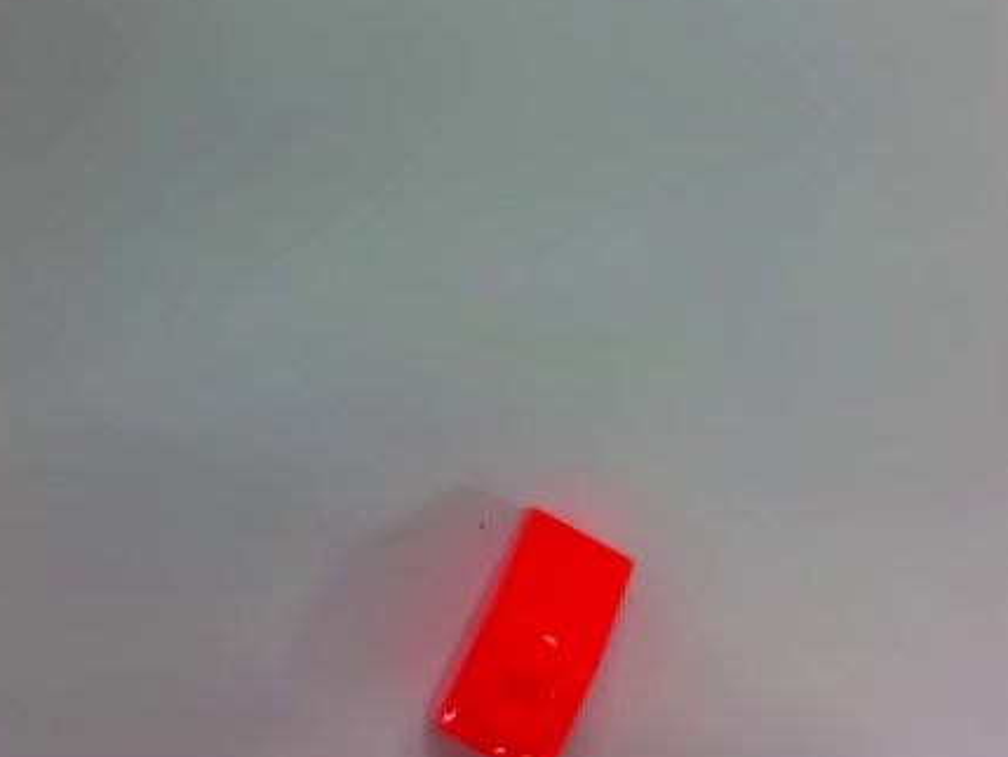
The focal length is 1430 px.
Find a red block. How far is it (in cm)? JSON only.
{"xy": [536, 638], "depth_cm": 18.5}
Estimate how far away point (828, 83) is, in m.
0.21
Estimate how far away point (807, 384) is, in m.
0.20
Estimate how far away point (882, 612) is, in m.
0.20
